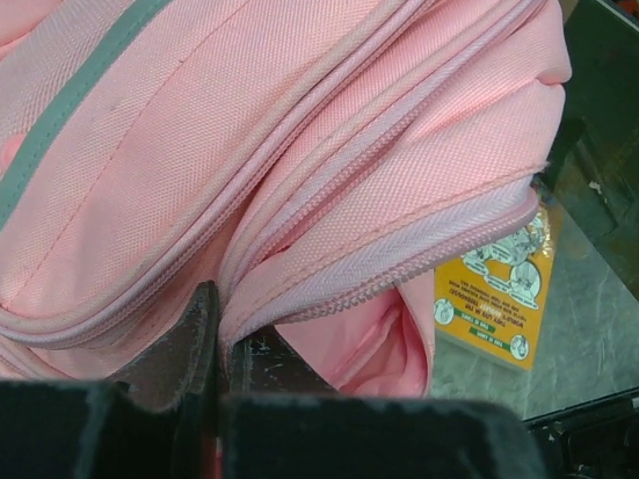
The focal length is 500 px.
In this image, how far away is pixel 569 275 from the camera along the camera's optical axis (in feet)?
1.873

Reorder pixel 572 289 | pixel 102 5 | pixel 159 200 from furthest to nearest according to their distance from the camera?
pixel 572 289 > pixel 102 5 > pixel 159 200

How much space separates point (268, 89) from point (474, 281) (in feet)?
1.255

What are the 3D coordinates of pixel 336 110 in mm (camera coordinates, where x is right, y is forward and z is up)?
(4, 127, 32)

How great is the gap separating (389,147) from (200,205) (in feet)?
0.168

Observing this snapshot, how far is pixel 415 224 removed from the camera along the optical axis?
0.369ft

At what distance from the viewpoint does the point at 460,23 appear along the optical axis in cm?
13.3

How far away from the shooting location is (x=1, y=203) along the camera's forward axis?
160 mm

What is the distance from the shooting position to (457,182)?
116 millimetres

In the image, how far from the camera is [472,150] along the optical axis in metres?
0.120

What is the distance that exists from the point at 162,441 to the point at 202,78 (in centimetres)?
12.1

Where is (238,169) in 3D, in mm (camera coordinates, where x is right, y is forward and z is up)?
(-22, 130, 18)

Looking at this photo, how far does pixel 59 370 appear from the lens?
15.9 cm

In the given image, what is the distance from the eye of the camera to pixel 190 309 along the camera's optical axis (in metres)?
0.113

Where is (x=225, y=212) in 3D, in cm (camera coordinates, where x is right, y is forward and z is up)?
(-2.6, 13.3, 0.7)

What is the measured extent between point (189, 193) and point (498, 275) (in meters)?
0.410

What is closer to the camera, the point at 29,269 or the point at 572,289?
the point at 29,269

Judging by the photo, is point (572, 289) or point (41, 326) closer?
point (41, 326)

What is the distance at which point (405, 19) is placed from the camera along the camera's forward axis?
0.132 meters

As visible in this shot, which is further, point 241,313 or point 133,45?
point 133,45

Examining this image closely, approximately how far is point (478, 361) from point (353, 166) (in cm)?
41.8

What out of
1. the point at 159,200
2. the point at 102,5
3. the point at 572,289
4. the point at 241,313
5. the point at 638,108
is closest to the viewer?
the point at 241,313

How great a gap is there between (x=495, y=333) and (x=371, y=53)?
0.404 meters
